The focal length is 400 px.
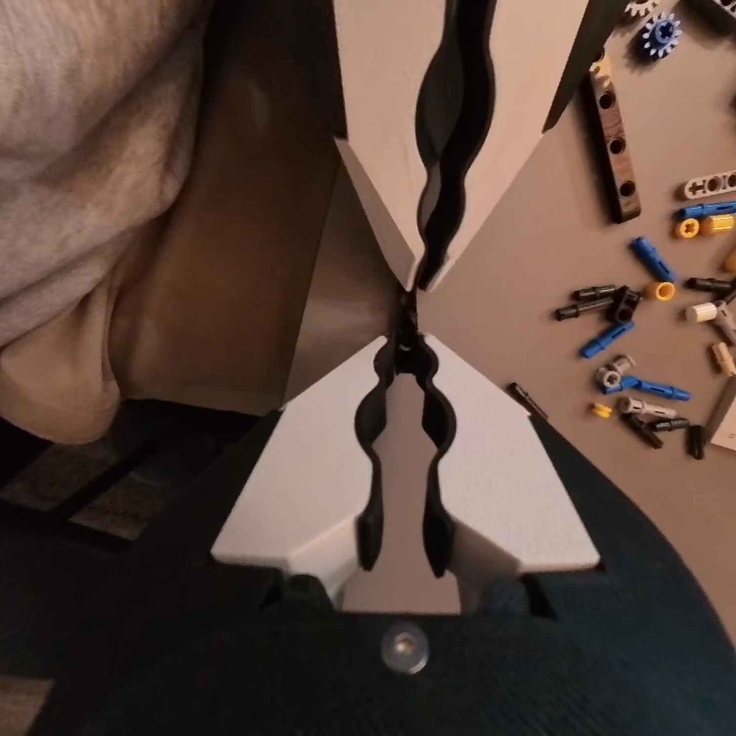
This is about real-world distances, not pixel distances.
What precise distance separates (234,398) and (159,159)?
156 millimetres

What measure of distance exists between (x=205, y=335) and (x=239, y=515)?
0.17 m

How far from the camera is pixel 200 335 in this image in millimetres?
228

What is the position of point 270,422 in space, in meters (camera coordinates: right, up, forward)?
(-0.021, -0.013, 0.094)

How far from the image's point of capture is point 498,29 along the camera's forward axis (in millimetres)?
91

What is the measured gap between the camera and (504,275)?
164mm

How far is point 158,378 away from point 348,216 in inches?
6.60

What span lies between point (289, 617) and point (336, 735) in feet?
0.05

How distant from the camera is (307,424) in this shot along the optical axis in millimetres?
92

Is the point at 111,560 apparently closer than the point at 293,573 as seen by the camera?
No

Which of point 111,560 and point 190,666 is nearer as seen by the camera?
point 190,666

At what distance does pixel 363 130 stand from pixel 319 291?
0.250 feet

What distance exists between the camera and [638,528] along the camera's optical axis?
64 millimetres

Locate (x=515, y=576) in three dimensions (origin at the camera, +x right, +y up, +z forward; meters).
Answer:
(0.024, -0.033, 0.061)

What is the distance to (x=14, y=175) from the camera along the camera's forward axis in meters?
0.14

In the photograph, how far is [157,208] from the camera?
0.17 metres

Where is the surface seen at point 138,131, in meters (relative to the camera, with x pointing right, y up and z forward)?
(-0.079, 0.082, 0.149)

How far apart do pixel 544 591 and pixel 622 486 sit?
6.32 inches

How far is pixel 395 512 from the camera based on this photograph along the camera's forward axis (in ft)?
0.63

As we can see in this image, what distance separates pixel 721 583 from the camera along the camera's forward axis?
19.0 cm
